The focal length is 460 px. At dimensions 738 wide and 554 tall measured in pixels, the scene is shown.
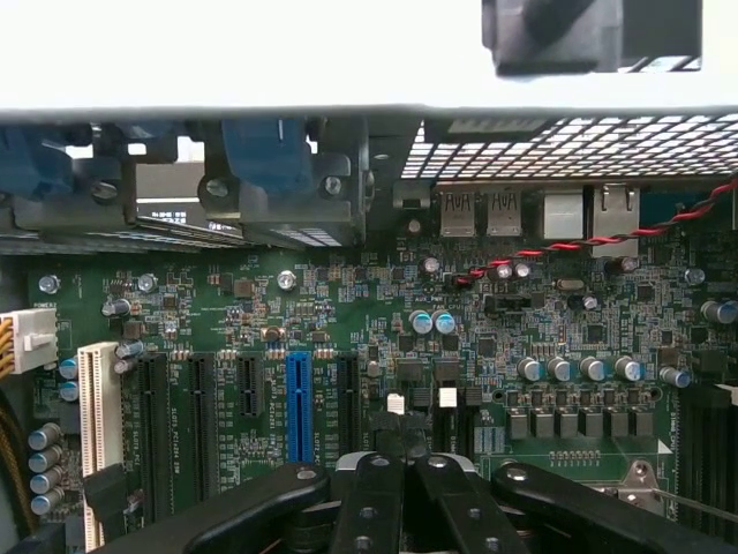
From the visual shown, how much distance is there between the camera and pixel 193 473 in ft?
0.64

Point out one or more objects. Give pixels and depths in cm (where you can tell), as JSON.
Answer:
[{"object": "red-black wire", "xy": [600, 240]}, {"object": "motherboard", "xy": [346, 313], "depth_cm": 19.3}]

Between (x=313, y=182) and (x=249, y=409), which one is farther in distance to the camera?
(x=249, y=409)

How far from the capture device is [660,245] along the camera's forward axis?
19.2cm

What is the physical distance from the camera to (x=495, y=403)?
194 millimetres

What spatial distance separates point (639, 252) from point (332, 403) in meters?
0.15

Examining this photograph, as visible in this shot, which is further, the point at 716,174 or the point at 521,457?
the point at 521,457

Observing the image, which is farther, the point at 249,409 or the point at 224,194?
the point at 249,409

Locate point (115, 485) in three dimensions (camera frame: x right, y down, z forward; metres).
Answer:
(-0.100, 0.081, 0.179)

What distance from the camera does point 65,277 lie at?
19.3 cm

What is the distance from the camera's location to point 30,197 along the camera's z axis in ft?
0.25

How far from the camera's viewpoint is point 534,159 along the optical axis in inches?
5.07

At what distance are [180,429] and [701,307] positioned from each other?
0.757ft

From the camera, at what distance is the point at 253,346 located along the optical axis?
194 millimetres

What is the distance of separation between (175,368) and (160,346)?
1.1 centimetres

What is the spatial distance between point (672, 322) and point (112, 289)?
0.24 m

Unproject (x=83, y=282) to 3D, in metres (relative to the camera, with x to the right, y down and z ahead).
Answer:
(-0.122, 0.000, 0.193)

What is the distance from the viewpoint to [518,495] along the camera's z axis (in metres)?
0.09
